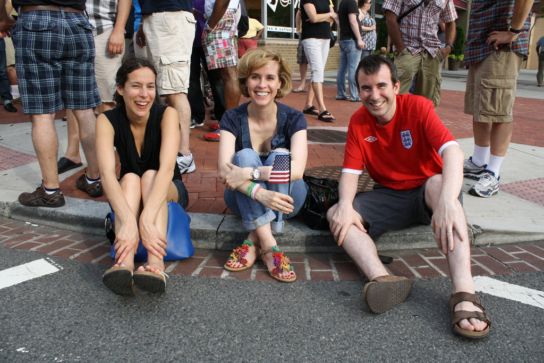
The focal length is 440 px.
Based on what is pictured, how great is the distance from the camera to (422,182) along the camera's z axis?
277cm

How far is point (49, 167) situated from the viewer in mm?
3426

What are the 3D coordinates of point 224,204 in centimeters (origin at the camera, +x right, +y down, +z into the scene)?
(-39, 19, 355)

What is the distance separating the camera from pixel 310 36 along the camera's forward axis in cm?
715

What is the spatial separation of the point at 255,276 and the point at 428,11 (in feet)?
10.9

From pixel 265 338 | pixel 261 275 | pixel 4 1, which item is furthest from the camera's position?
pixel 4 1

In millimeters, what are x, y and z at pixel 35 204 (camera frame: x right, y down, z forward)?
(-1846, 183, 3420)

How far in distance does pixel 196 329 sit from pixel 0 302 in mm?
1088

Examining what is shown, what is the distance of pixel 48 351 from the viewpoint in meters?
1.92

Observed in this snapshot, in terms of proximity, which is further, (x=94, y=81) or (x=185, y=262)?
(x=94, y=81)

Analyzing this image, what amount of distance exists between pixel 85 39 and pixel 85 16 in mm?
225

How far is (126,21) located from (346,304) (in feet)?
10.2

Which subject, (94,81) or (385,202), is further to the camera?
(94,81)

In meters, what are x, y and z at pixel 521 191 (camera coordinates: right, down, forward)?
(2.21, 0.09, 3.88)

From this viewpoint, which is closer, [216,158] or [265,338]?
[265,338]

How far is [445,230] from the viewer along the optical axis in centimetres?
224

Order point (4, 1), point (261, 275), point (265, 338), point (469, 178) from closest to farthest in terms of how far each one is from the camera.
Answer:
point (265, 338) → point (261, 275) → point (4, 1) → point (469, 178)

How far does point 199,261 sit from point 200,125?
154 inches

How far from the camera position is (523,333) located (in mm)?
2064

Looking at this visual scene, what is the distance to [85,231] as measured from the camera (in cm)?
329

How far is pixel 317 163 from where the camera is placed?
4531mm

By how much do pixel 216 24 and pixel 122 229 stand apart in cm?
322

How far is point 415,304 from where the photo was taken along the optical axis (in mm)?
2340
